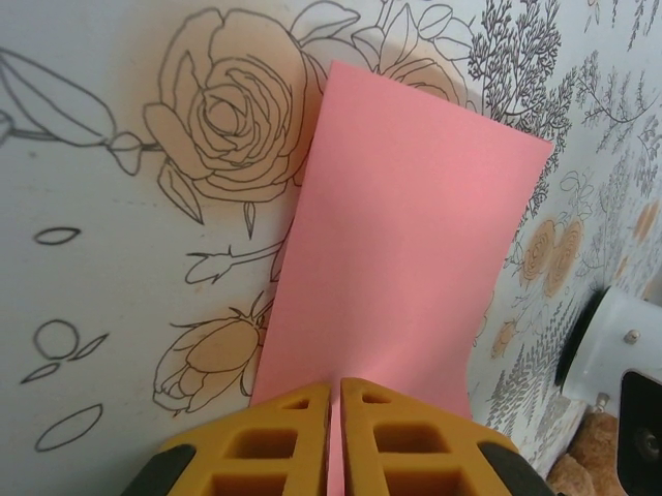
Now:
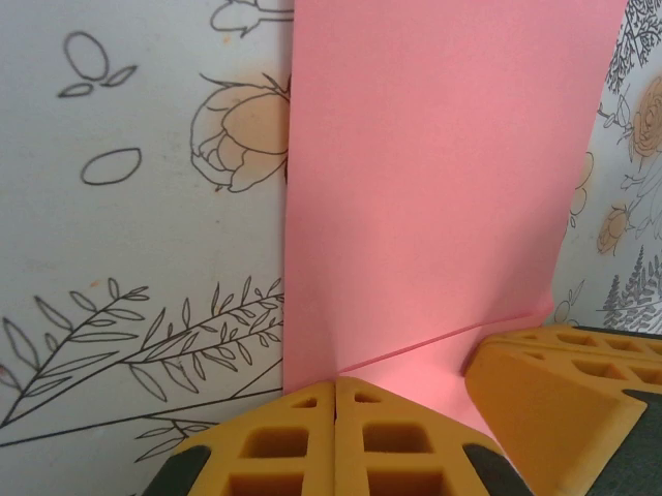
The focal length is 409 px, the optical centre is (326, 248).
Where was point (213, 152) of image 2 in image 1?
[177, 382]
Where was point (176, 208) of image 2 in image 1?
[135, 440]
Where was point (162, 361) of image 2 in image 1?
out of view
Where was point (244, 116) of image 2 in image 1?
[210, 344]
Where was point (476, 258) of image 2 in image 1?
hidden
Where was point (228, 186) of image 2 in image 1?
[187, 406]
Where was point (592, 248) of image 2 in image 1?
[487, 357]
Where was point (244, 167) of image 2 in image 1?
[205, 386]
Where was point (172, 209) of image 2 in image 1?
[131, 442]
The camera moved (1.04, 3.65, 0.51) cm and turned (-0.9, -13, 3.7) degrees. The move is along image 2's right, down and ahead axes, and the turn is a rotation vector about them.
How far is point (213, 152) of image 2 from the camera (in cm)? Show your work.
In image 1: (177, 382)
Lens distortion: small
Without the rotation = (177, 382) rotated by (0.9, 13, -3.7) degrees = (284, 374)
Shift in y = 374 − 152 = 222 px
Pixels from centre = 374 − 248 = 126 px
Depth = (focal length × move down − pixels from centre × move ahead) / shift = (409 × 3.65 − 126 × 0.51) / 222 = (1492.85 − 64.26) / 222 = 1428.59 / 222 = 6.4 cm
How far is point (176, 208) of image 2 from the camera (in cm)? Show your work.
In image 1: (135, 440)
Lens distortion: small
Without the rotation = (135, 440) rotated by (0.9, 13, -3.7) degrees = (251, 427)
Shift in y = 427 − 208 = 219 px
Pixels from centre = 427 − 248 = 179 px
Depth = (focal length × move down − pixels from centre × move ahead) / shift = (409 × 3.65 − 179 × 0.51) / 219 = (1492.85 − 91.29) / 219 = 1401.56 / 219 = 6.4 cm
